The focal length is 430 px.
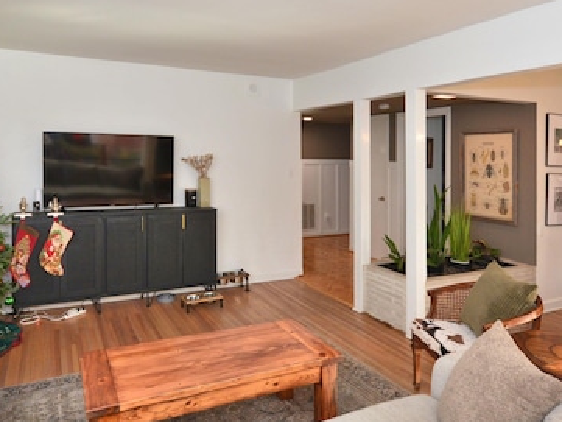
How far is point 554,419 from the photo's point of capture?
4.43 ft

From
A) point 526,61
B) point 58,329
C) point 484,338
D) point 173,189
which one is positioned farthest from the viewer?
point 173,189

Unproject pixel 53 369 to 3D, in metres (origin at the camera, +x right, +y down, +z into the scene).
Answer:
(-1.63, 1.12, 3.02)

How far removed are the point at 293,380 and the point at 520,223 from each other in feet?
12.1

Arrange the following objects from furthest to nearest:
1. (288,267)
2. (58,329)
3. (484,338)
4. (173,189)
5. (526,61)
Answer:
(288,267), (173,189), (58,329), (526,61), (484,338)

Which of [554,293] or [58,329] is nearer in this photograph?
[58,329]

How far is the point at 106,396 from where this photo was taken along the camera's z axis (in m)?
1.89

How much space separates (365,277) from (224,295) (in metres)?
1.55

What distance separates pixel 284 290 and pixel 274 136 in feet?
6.19

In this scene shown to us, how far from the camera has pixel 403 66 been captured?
3.84 meters

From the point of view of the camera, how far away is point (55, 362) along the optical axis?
10.3ft

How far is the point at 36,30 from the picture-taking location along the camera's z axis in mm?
3159

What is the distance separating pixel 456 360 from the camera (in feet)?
6.87

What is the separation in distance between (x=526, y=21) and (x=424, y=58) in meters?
0.81

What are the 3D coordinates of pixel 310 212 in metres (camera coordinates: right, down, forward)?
(0.54, 0.00, 8.75)

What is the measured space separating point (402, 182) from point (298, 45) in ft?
11.0

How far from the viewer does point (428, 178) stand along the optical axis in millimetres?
6278

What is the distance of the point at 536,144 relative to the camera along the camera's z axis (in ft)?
15.4

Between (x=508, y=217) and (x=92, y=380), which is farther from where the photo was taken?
(x=508, y=217)

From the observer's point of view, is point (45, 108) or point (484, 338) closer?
point (484, 338)

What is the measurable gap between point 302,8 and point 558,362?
2.43 meters

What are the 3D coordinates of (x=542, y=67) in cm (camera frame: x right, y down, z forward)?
(165, -93, 291)

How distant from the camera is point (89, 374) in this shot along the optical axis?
2086mm
